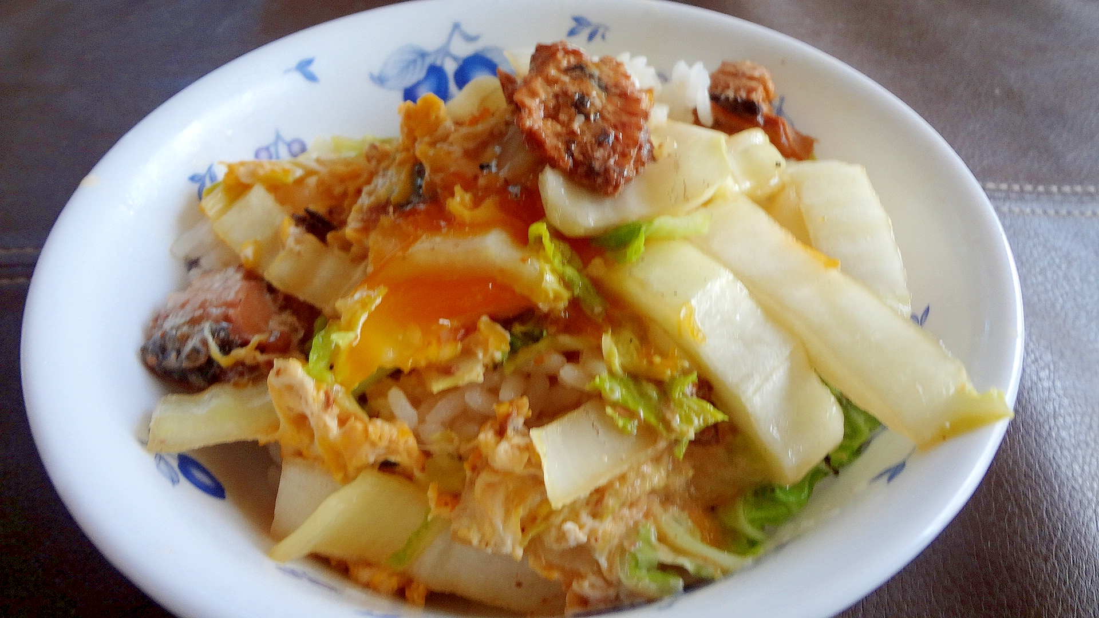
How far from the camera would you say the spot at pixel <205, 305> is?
About 17.7 cm
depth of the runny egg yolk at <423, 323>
About 15.7 cm
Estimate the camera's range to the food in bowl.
About 16.0 cm
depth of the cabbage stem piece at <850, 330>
About 15.0 cm
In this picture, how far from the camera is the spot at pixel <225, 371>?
About 17.3 cm
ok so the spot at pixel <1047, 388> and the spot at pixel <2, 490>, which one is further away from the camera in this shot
The spot at pixel <1047, 388>
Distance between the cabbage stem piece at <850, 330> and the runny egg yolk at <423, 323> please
About 8.7 cm
